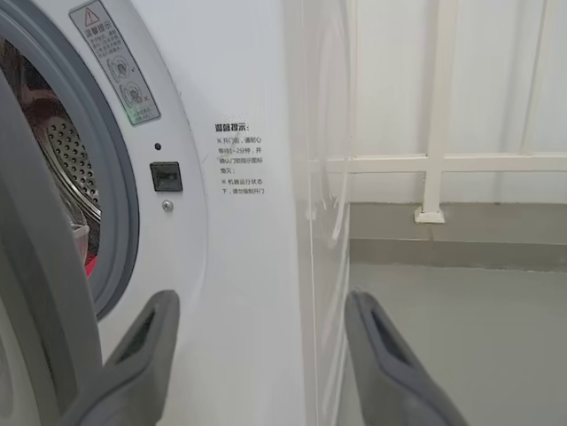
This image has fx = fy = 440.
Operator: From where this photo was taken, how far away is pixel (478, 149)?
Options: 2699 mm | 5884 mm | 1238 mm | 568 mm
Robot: 1238 mm
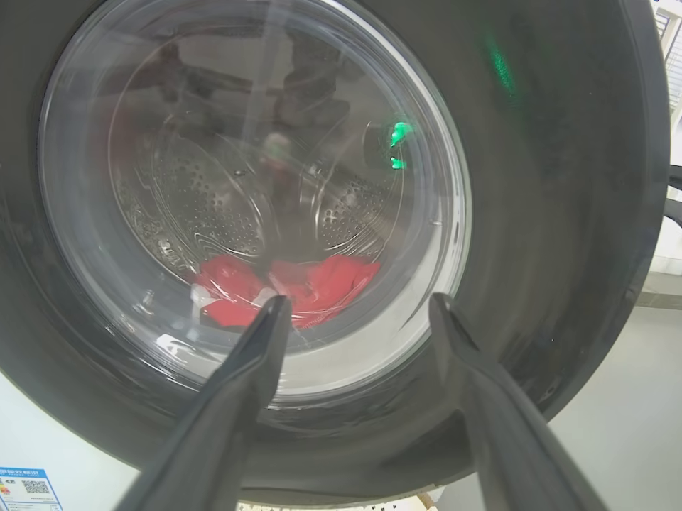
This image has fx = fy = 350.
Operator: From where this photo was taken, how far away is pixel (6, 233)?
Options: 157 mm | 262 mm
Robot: 262 mm
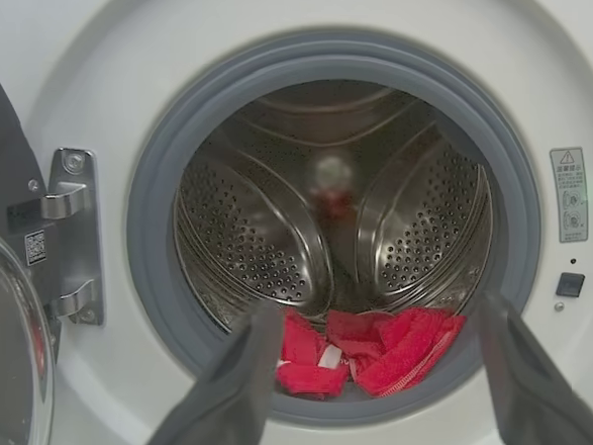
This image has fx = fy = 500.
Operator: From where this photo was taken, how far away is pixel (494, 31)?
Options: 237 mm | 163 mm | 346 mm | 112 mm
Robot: 346 mm
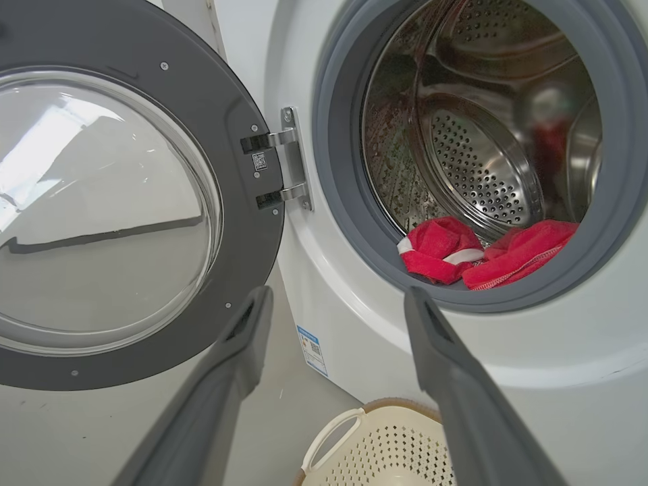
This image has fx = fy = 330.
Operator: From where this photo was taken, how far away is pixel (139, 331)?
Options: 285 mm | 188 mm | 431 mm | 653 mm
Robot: 431 mm
